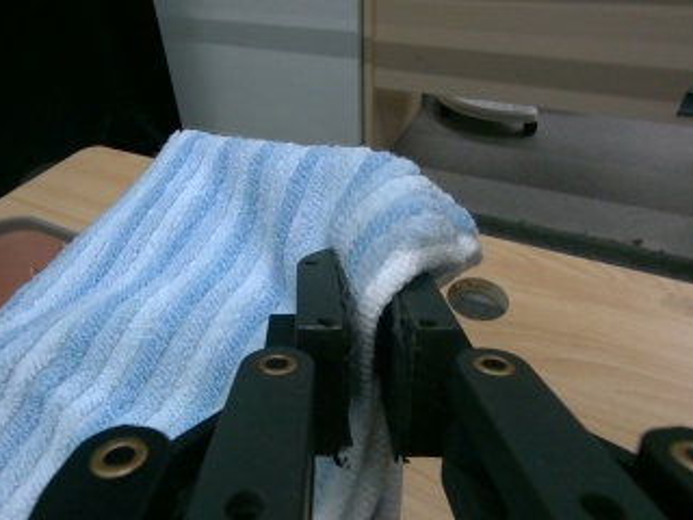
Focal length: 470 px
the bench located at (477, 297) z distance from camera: 0.40 metres
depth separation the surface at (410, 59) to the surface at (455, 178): 0.26 metres
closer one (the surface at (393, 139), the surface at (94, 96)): the surface at (94, 96)
